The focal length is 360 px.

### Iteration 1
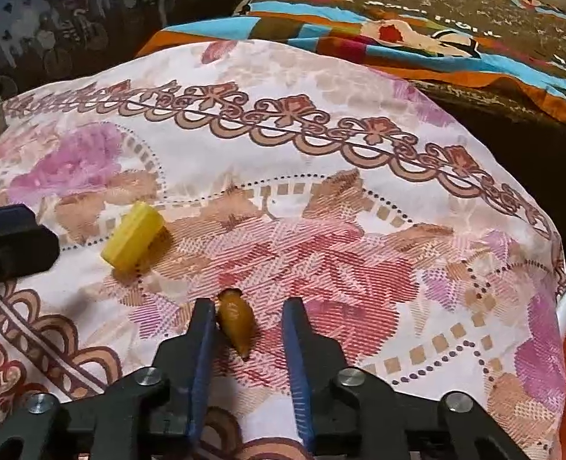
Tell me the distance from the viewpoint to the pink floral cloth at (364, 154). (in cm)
17.1cm.

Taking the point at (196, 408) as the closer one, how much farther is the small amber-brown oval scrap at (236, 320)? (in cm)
4.6cm.


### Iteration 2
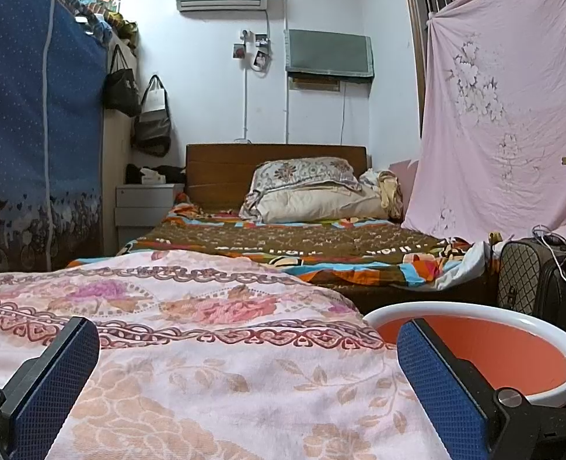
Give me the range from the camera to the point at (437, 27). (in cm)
168.8cm.

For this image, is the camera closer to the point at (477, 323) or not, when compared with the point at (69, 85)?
Yes.

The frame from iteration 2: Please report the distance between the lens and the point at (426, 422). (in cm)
16.1cm.

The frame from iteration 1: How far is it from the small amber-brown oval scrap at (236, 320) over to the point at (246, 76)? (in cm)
16.1cm.

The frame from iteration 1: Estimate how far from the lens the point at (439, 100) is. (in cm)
48.6cm.

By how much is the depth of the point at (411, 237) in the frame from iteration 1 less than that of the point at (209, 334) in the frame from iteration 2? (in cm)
10.3cm.

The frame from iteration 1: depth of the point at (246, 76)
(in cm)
21.4cm.

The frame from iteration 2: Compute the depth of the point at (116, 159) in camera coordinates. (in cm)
226.0cm.

